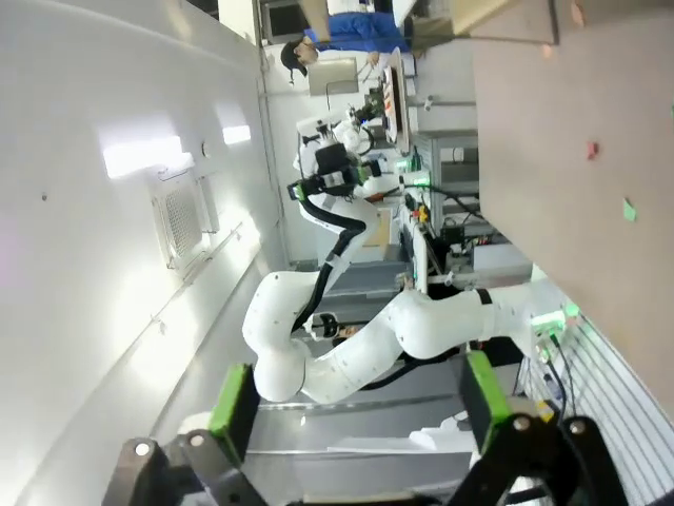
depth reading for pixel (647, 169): 0.29 m
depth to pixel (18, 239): 1.29 m
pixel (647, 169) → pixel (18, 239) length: 2.05 m
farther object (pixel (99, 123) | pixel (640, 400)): Pixel (99, 123)
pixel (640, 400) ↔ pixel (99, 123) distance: 2.69 m
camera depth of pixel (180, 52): 2.99 m
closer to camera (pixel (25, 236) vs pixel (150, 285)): Pixel (25, 236)
